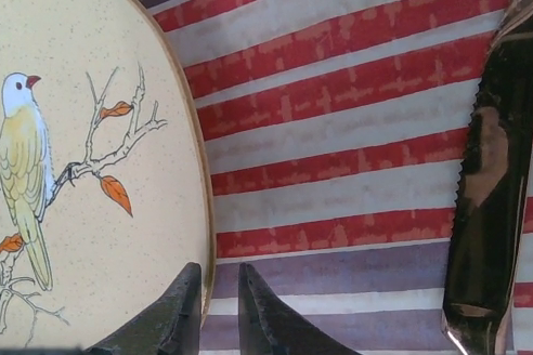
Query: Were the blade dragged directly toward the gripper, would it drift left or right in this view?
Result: Left.
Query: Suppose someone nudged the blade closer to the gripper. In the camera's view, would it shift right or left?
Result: Left.
